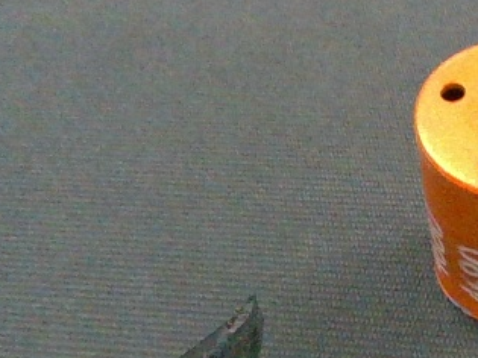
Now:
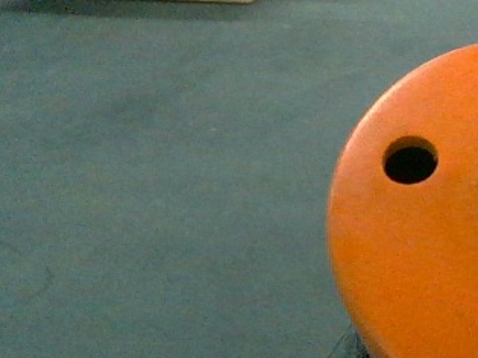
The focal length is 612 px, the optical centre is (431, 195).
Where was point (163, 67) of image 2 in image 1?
out of view
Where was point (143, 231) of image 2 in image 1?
[102, 12]
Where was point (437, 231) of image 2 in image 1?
moved
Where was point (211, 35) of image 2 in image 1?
out of view
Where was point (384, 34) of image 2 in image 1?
out of view
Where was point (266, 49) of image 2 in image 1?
out of view
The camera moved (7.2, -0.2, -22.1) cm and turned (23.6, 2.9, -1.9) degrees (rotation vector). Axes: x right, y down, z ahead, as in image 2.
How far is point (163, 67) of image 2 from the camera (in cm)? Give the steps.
Match in image 1: out of view, so can't triangulate
Estimated depth ≈ 87.2 cm
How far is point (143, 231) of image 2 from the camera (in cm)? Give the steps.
Match in image 1: (102, 12)
Lens distortion: small
Corrected for the turn = (102, 12) rotated by (-23.6, -2.9, 1.9) degrees = (77, 257)
Parallax in x = 77 - 143 = -66 px
Pixels from centre = 77 - 431 = -354 px
Depth = (focal length × move right - pixels from centre × move ahead) / parallax = (612 × 7.2 - (-354) × (-22.1)) / (-66) = (4406.4 - 7823.4) / (-66) = -3417 / (-66) = 51.8 cm
